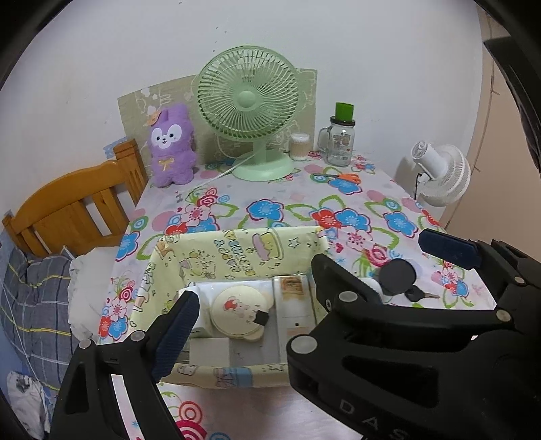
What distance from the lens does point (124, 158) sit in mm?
463

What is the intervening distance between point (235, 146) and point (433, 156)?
0.72 m

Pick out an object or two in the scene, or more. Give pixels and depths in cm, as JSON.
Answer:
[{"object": "white remote", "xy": [294, 311], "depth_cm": 23.0}, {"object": "black round disc", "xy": [397, 276], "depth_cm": 26.9}, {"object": "yellow cartoon-print fabric box", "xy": [237, 250], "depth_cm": 24.2}, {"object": "round cream compact", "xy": [238, 313], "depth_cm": 24.0}, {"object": "key", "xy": [419, 296], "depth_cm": 25.6}]

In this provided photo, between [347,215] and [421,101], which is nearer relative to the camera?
[347,215]

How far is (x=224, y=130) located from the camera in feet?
1.29

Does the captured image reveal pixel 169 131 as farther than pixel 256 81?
Yes

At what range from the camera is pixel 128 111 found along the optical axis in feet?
1.35

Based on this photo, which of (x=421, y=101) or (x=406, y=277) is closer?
(x=406, y=277)

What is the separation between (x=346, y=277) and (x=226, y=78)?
396 millimetres

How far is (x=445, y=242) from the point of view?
0.11 m

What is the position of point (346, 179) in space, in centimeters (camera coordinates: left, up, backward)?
(-19.3, 15.1, -50.8)

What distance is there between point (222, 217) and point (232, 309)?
0.676ft

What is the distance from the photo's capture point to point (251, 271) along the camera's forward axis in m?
0.26

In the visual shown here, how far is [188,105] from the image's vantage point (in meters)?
0.46

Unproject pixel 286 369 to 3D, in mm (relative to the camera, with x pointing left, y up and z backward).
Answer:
(-10, -94, -126)

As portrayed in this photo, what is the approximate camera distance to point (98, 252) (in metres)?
0.42

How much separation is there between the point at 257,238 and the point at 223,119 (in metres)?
0.28

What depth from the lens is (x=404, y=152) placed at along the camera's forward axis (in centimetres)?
73.5
